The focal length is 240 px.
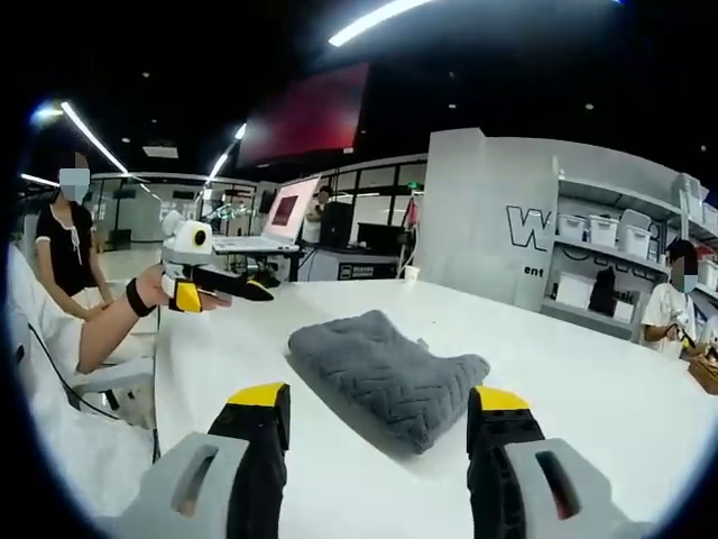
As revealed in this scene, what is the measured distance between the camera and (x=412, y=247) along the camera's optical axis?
2.829 m

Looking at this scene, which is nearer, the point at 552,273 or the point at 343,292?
the point at 343,292

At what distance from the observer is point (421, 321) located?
584 millimetres

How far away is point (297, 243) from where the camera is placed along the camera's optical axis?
0.848 meters

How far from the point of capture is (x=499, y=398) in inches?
3.43

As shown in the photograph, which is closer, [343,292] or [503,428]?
[503,428]

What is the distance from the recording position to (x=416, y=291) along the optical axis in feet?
3.156

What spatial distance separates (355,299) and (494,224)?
2.370 metres

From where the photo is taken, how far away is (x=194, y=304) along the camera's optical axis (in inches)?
7.29

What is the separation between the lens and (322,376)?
0.254 metres

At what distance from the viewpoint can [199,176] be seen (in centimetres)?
445.2

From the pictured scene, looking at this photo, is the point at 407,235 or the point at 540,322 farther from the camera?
the point at 407,235

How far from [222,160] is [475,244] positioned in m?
5.362

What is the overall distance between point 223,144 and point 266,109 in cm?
421.8

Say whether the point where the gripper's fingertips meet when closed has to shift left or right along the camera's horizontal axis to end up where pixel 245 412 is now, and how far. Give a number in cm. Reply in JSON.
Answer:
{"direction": "left", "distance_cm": 5.8}

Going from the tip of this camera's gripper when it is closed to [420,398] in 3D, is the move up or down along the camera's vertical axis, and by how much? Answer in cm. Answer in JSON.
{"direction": "down", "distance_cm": 5.1}

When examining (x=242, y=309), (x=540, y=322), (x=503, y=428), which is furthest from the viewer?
(x=540, y=322)

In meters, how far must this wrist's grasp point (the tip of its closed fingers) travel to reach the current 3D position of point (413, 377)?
0.106

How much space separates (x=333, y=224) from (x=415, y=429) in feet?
9.404

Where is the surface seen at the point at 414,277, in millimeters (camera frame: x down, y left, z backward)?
(-9, -193, -1089)

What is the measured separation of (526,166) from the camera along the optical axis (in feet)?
6.861

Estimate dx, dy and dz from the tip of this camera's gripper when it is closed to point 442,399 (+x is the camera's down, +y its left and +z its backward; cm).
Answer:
(5.3, -5.2, -6.2)

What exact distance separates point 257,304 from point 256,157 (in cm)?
60.0

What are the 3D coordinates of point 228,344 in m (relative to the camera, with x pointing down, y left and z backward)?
(0.103, 0.233, -0.319)

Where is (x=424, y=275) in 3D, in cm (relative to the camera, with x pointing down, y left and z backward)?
(-5.2, -62.2, -281.3)

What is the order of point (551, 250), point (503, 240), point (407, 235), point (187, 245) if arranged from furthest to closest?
1. point (407, 235)
2. point (503, 240)
3. point (551, 250)
4. point (187, 245)

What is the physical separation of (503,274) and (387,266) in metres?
1.918
